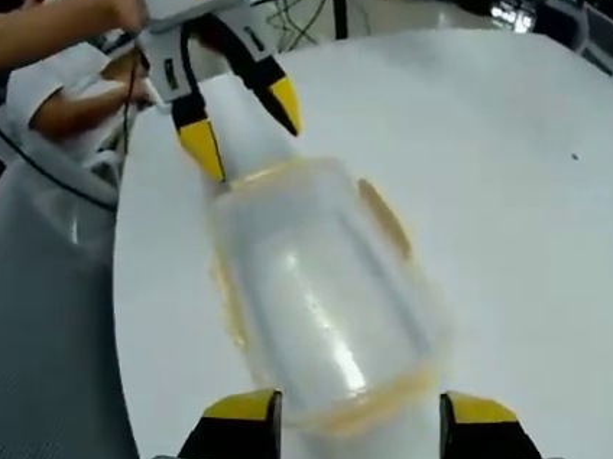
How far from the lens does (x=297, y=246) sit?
0.270 m

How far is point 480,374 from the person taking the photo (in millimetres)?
176

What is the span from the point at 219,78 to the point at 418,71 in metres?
0.373

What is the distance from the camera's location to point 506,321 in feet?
0.635

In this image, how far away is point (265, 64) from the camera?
0.218 m

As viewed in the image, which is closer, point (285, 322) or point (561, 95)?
point (285, 322)

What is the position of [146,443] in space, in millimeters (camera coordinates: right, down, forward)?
(-145, 171, 185)

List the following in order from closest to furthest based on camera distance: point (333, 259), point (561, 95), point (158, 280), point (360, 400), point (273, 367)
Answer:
point (360, 400) < point (273, 367) < point (333, 259) < point (158, 280) < point (561, 95)

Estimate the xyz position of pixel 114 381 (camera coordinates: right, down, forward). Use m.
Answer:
(-0.212, 0.151, 0.250)

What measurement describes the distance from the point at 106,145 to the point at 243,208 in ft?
2.164

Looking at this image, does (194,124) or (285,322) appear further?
(285,322)

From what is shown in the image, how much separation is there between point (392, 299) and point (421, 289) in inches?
0.98

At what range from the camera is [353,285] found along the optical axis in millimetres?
238

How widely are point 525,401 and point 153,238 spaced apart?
0.382 meters

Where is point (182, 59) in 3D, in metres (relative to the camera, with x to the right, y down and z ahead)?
(-0.093, -0.123, 0.184)

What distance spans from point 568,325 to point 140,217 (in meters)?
0.462

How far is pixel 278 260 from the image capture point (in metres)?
0.265

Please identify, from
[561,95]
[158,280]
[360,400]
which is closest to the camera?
[360,400]

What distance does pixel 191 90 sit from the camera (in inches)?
7.55

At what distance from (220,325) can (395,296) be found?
14.4 cm

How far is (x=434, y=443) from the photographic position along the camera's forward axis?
15.5 centimetres

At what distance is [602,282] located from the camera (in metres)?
0.187
